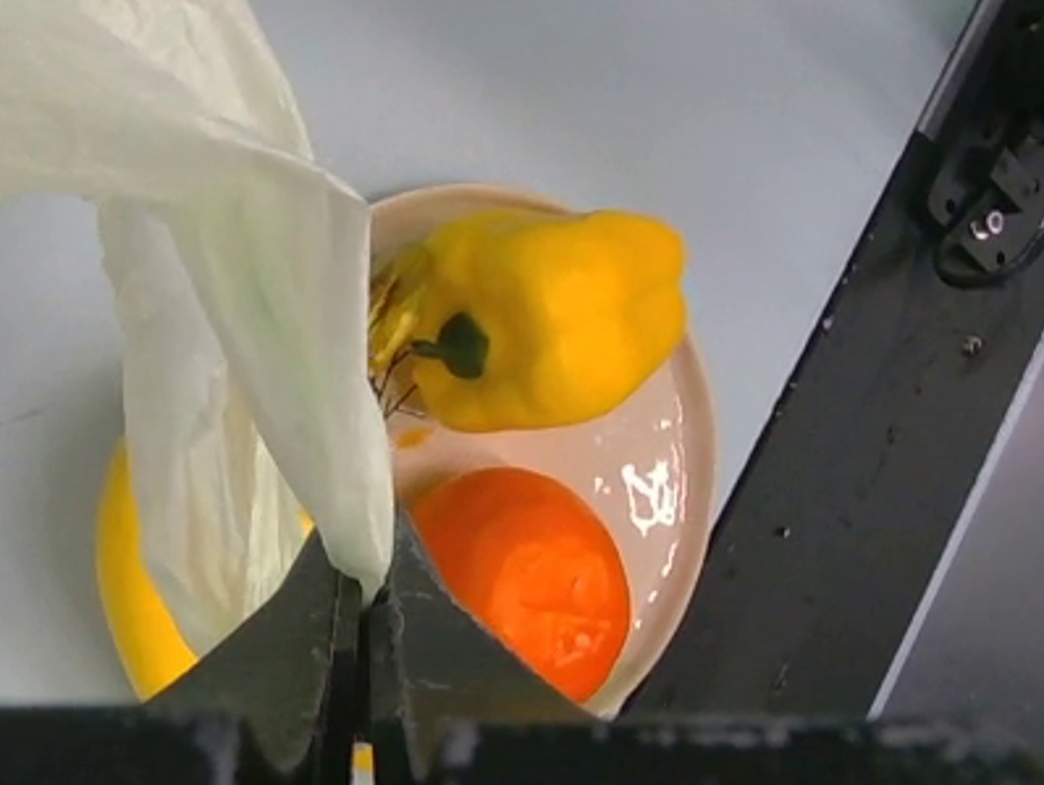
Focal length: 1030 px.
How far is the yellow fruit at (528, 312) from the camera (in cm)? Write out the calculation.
Actual span: about 6.6 cm
Opposite edges: (528, 208), (528, 429)
Apparent span = 429 - 208 = 221 px
Depth = focal length * actual span / apparent span = 1030 * 6.6 / 221 = 30.8 cm
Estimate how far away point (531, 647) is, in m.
0.314
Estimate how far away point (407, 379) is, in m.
0.343
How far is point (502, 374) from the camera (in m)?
0.309
